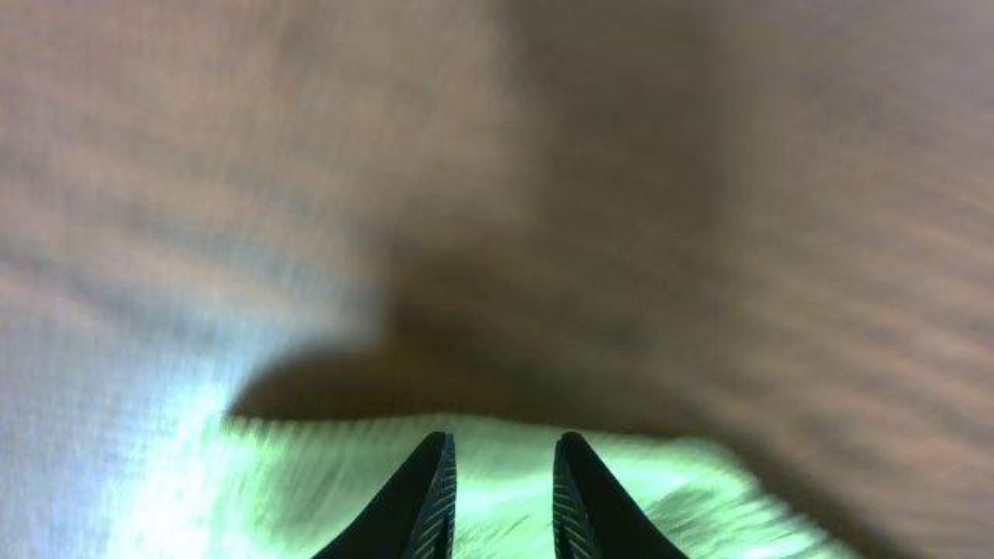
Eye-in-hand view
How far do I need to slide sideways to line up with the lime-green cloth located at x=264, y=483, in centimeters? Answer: 5.2 centimeters to the left
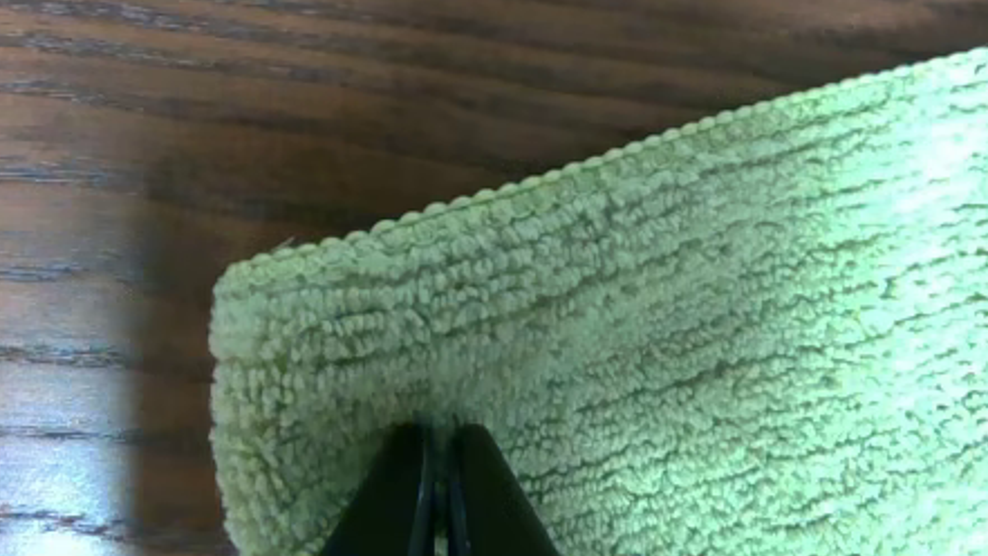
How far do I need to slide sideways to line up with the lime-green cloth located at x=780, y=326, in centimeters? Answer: 4.8 centimeters to the right
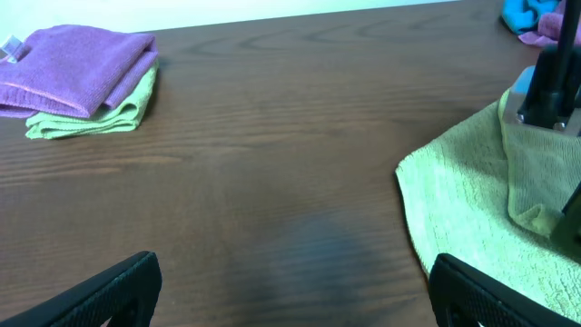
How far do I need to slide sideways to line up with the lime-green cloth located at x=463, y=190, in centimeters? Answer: 15.9 centimeters to the right
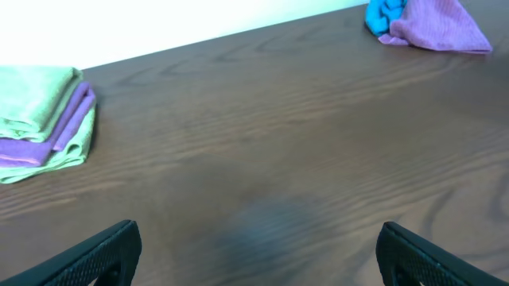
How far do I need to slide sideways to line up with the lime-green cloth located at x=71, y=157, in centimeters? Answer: 25.4 centimeters to the left
